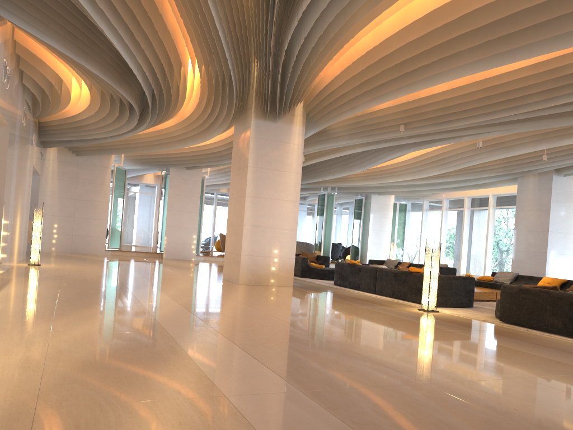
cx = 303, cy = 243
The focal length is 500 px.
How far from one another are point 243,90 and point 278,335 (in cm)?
668

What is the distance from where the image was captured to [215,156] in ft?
55.7

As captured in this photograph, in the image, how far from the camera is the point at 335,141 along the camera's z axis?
41.0 feet

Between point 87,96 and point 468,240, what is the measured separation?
607 inches

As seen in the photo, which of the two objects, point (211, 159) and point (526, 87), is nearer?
point (526, 87)

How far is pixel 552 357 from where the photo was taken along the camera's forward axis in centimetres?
501

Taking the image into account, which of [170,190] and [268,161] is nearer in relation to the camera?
[268,161]

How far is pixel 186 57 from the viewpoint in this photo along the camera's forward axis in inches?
363

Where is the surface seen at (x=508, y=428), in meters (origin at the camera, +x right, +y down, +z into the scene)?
(1.15, 1.04, 2.79)

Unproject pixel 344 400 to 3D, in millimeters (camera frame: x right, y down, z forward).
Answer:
(252, 969, 3075)

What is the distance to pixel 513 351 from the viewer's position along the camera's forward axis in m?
5.15

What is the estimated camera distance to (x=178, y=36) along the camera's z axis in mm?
8021

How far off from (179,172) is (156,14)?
1259 centimetres

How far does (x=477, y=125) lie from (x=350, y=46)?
386cm

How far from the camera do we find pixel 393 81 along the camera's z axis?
320 inches

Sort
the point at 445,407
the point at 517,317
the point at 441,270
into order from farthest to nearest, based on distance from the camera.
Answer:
the point at 441,270, the point at 517,317, the point at 445,407

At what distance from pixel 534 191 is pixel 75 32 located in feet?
42.3

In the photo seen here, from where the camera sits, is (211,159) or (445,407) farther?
(211,159)

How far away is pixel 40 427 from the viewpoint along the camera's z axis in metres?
2.30

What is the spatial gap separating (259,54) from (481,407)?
6634 millimetres

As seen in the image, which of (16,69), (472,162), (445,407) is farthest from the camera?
(472,162)

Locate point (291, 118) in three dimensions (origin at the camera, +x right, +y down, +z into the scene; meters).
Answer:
(-0.27, -2.73, 10.84)

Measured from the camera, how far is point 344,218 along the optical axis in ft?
100
